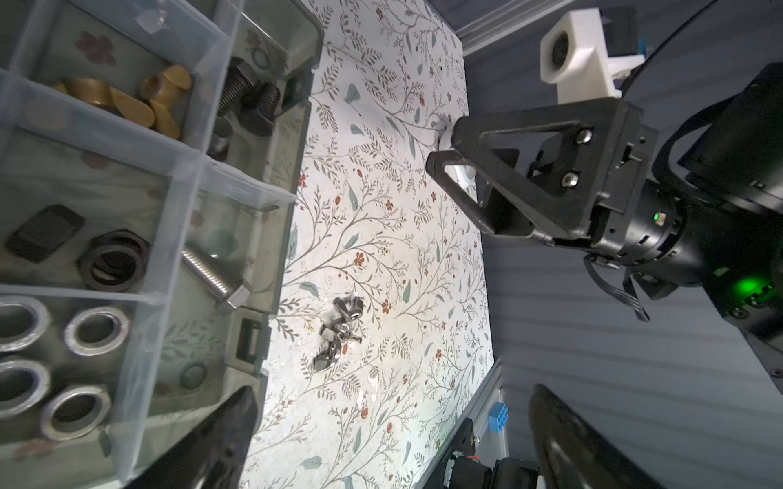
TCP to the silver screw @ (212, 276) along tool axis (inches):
3.8
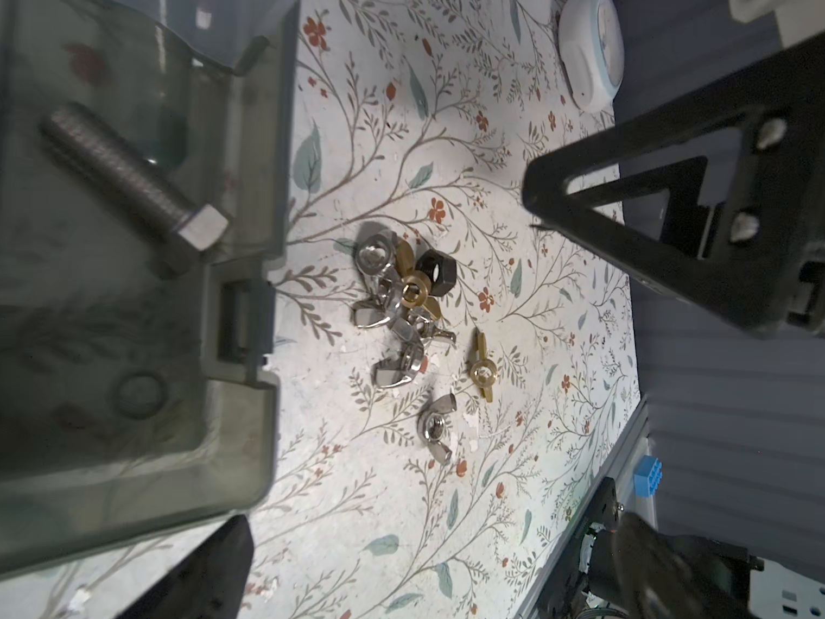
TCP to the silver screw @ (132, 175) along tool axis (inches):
2.3
